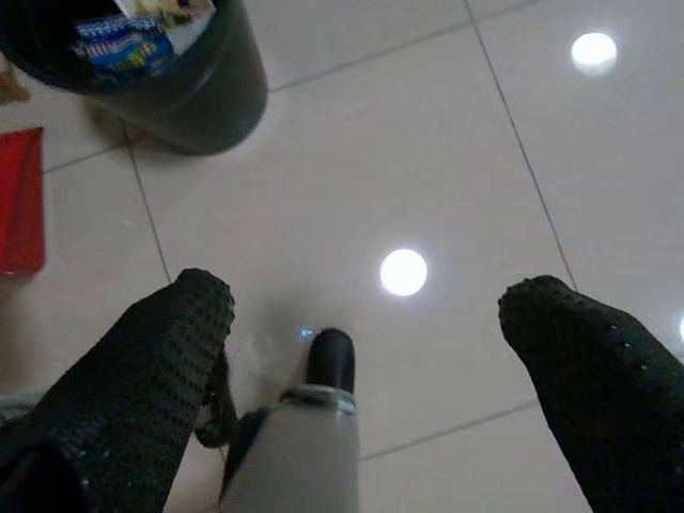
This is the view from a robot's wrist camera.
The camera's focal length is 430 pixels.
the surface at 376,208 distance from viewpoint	643 millimetres
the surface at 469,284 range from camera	626 millimetres
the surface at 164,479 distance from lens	69 millimetres
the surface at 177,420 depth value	73 millimetres
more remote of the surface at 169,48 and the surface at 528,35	the surface at 528,35
